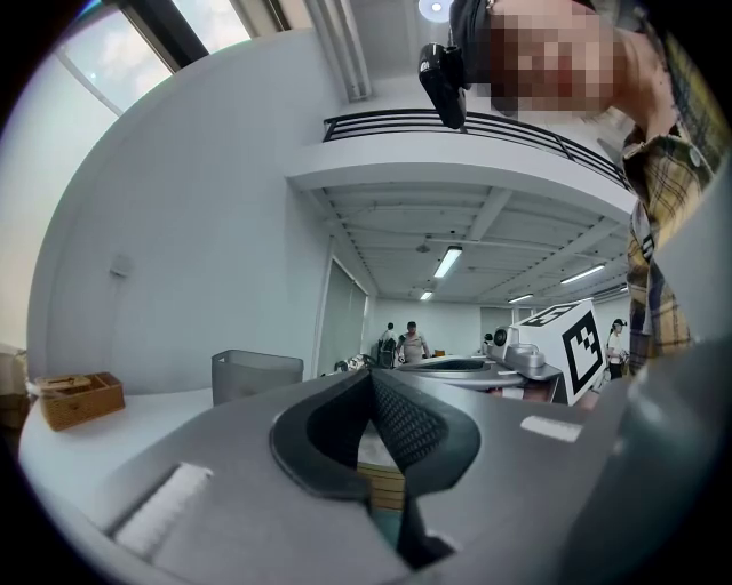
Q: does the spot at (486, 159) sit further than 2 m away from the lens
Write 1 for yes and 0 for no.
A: 0
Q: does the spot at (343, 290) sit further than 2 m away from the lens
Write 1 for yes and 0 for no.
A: 1
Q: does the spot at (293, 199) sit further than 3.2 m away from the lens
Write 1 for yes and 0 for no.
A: 0
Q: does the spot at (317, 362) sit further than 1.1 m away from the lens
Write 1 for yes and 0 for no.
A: 1
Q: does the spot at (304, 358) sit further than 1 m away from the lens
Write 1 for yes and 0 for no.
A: 1
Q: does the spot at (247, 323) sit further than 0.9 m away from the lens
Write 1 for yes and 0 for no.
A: 1
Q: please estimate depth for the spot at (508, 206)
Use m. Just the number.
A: 1.54
